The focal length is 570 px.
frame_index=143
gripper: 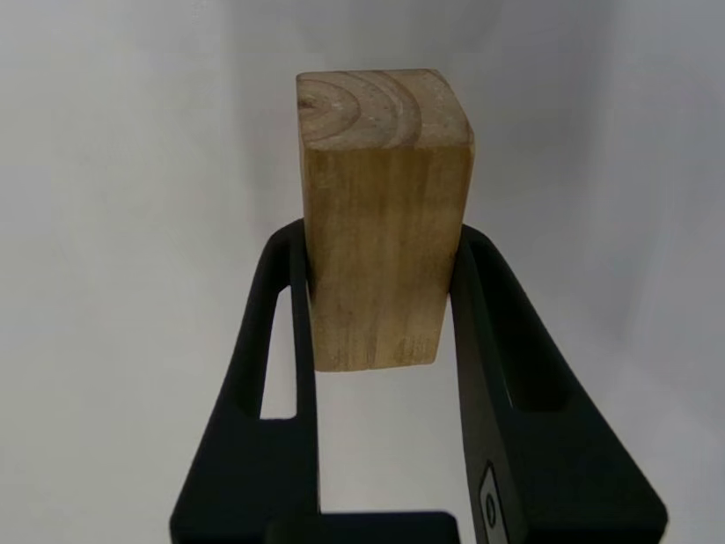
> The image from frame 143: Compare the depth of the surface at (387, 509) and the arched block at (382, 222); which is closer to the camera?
The arched block at (382, 222).
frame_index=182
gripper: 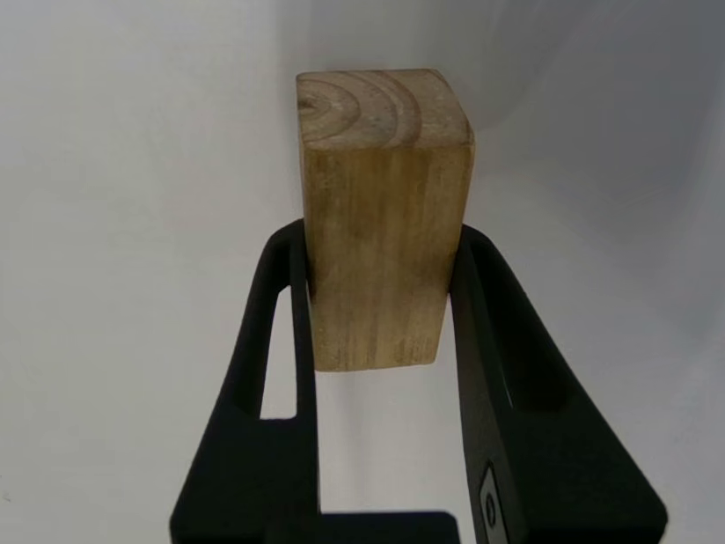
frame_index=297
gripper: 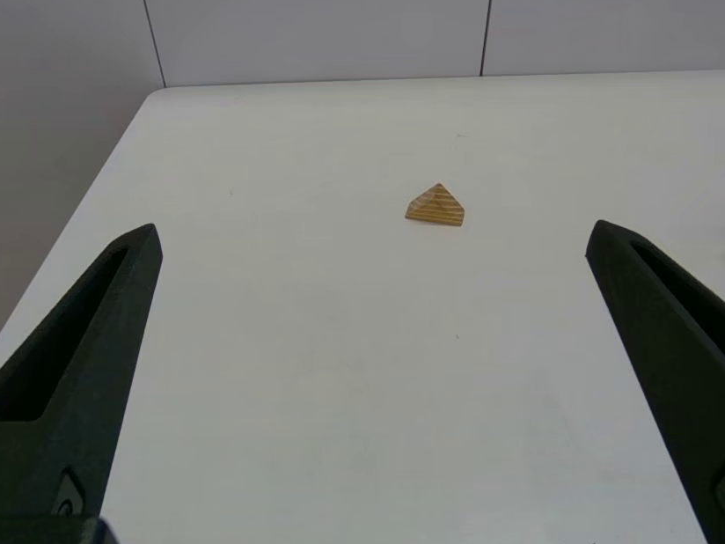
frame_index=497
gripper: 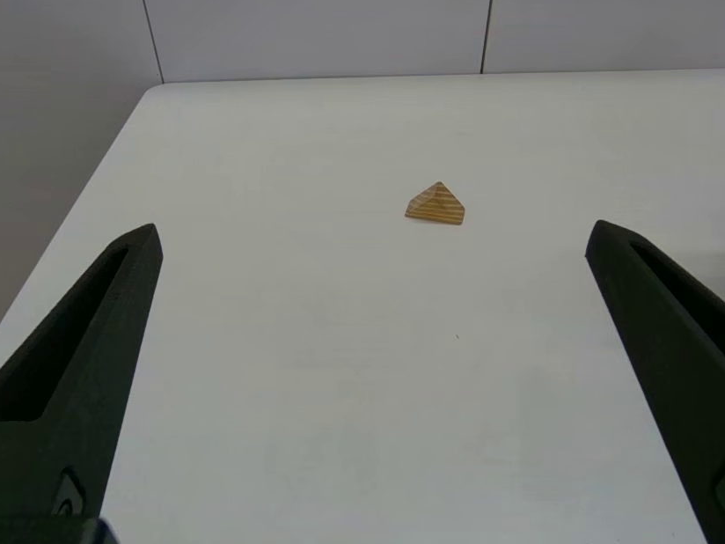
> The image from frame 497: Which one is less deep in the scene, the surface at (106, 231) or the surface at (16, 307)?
The surface at (16, 307).
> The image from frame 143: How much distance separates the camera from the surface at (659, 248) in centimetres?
~17.0 centimeters.
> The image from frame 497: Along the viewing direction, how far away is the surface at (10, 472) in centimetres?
~6.2 centimeters.
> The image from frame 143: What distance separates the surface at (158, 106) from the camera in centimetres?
~14.4 centimeters.
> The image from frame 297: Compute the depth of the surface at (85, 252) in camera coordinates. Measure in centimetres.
~45.8 centimeters.
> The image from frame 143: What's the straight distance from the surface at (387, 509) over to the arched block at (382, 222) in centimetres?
~18.6 centimeters.
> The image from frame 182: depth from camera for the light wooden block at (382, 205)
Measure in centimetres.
~10.0 centimeters.
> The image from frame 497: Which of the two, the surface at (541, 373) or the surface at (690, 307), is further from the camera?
The surface at (541, 373).
